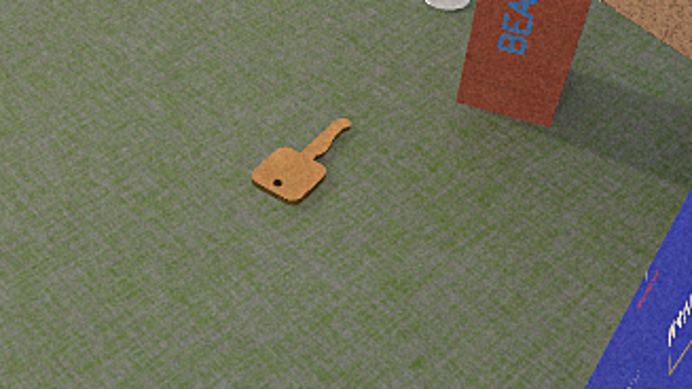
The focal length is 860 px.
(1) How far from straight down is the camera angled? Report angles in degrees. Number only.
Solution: 44
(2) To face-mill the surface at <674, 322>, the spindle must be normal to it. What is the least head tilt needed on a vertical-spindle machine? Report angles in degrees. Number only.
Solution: 90
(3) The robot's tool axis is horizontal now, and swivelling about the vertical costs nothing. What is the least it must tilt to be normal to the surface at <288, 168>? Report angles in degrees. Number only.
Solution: 90
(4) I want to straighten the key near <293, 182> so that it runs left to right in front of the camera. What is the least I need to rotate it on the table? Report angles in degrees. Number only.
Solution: 55
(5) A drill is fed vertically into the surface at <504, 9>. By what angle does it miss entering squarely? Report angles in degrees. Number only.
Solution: 90
